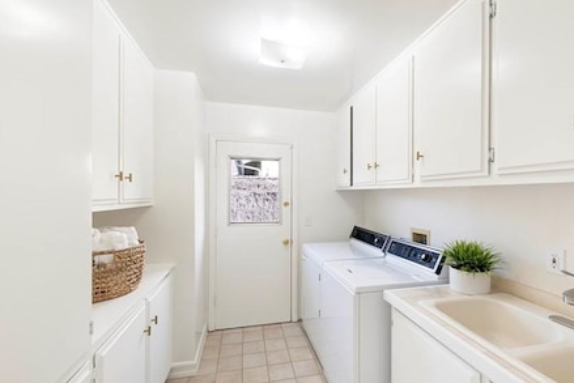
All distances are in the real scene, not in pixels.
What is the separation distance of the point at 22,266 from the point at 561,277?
1907mm

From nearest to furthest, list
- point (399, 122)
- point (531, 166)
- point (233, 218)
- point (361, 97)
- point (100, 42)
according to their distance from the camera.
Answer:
1. point (531, 166)
2. point (100, 42)
3. point (399, 122)
4. point (361, 97)
5. point (233, 218)

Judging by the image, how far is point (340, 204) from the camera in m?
3.16

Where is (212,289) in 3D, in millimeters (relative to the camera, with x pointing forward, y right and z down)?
(2916, -737, 1012)

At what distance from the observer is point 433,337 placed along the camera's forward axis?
43.5 inches

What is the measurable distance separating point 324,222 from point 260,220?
708 millimetres

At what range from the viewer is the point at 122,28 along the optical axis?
1.69m

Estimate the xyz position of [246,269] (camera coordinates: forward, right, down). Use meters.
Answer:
(2.98, -0.40, 0.83)

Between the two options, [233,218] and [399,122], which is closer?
[399,122]

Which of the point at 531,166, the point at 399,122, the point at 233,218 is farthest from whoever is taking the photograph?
the point at 233,218

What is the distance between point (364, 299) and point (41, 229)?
4.51 feet

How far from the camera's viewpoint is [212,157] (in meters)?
2.90

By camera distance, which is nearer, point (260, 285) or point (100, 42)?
point (100, 42)

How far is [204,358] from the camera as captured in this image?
2440 mm

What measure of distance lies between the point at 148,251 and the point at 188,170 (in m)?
0.68

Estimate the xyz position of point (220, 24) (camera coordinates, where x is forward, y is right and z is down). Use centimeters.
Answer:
(160, -35, -90)

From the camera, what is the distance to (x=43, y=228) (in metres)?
0.78

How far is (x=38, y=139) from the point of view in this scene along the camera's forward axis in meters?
0.77

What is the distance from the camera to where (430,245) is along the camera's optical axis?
198cm

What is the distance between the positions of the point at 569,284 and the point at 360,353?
1.02 m

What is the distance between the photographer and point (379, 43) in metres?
1.71

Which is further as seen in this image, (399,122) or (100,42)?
(399,122)

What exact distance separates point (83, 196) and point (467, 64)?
1632 mm
